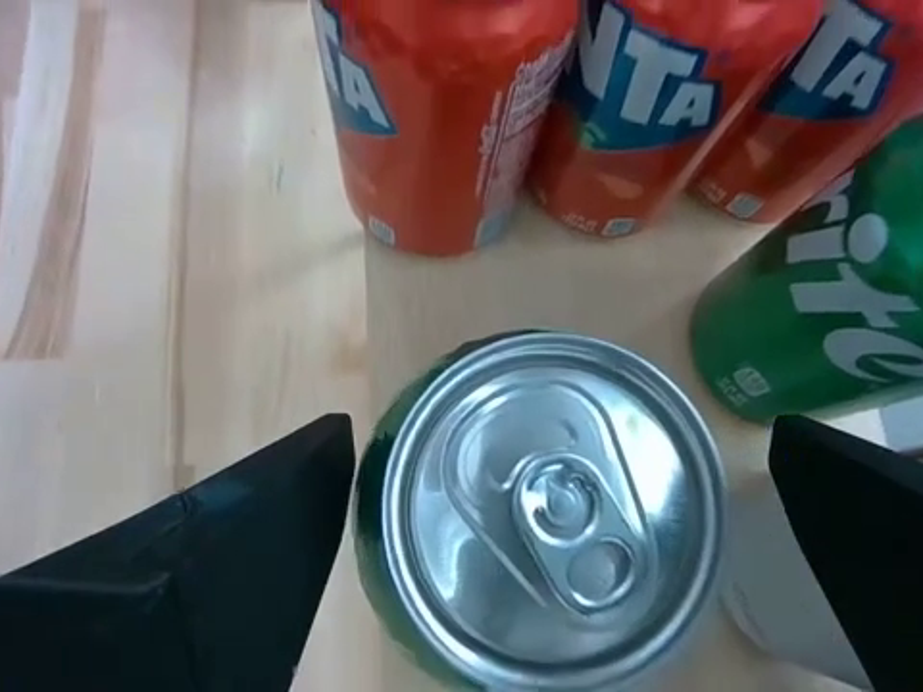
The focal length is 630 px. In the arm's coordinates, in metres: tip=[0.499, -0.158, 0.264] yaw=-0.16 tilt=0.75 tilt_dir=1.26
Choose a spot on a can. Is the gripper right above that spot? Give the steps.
Can: at (552, 504)
Spot straight below the gripper: (579, 446)
Gap right in the image ≈ -0.007 m
Gap up in the image ≈ -0.012 m
Image right, in the arm's axes = (cos(yaw), sin(yaw)) = (cos(-0.16), sin(-0.16)) = (0.987, -0.159)
Image up, in the arm's axes = (-sin(yaw), cos(yaw)) = (0.159, 0.987)
Move = gap right * image right + gap up * image up = -0.007 * (0.987, -0.159) + (-0.012) * (0.159, 0.987) = (-0.009, -0.011) m
New position = tip + move = (0.499, -0.158) + (-0.009, -0.011) = (0.490, -0.169) m
Length of the move = sqrt((-0.009)^2 + (-0.011)^2) = 0.014 m
Lined up (within 0.02 m)? 0.014 < 0.02, so yes
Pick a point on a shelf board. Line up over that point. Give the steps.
Shelf board: at (543, 293)
Spot straight below the gripper: (579, 446)
Gap right in the image ≈ 0.012 m (measured parallel to the ground, though from here the point appears left of the landing spot)
Gap up in the image ≈ 0.080 m
Image right, in the arm's axes = (cos(yaw), sin(yaw)) = (cos(-0.16), sin(-0.16)) = (0.987, -0.159)
Image up, in the arm's axes = (-sin(yaw), cos(yaw)) = (0.159, 0.987)
Move = gap right * image right + gap up * image up = 0.012 * (0.987, -0.159) + 0.080 * (0.159, 0.987) = (0.025, 0.077) m
New position = tip + move = (0.499, -0.158) + (0.025, 0.077) = (0.524, -0.081) m
Length of the move = sqrt(0.025^2 + 0.077^2) = 0.081 m
Lined up before the move (within 0.02 m)? 0.081 >= 0.02, so no
